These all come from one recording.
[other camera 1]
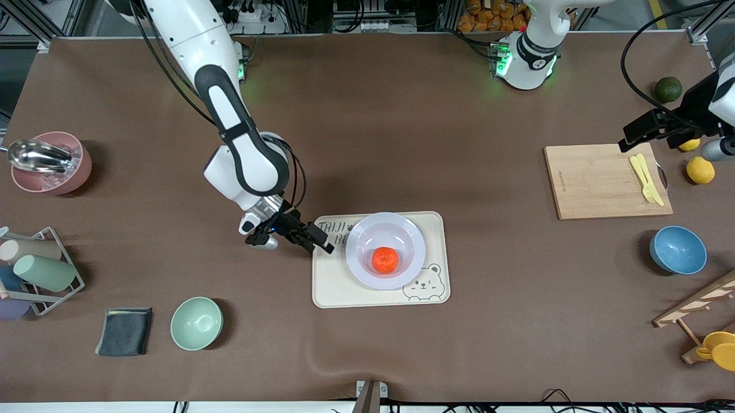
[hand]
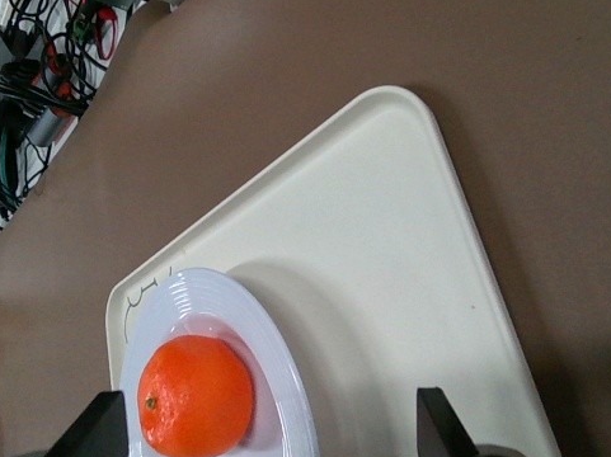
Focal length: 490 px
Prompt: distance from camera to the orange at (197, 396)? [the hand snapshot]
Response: Roughly 11.1 inches.

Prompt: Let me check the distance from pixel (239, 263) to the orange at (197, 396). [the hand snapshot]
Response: Roughly 3.7 inches in a straight line.

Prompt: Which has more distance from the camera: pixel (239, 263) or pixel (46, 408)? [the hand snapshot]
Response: pixel (46, 408)

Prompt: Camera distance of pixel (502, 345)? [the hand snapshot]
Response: About 7.9 inches from the camera.

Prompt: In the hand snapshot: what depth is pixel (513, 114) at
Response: Maybe 8.2 inches.

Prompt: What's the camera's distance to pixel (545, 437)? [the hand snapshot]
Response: It's 7.4 inches away.

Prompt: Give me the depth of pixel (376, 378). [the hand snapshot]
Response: Maybe 9.8 inches.

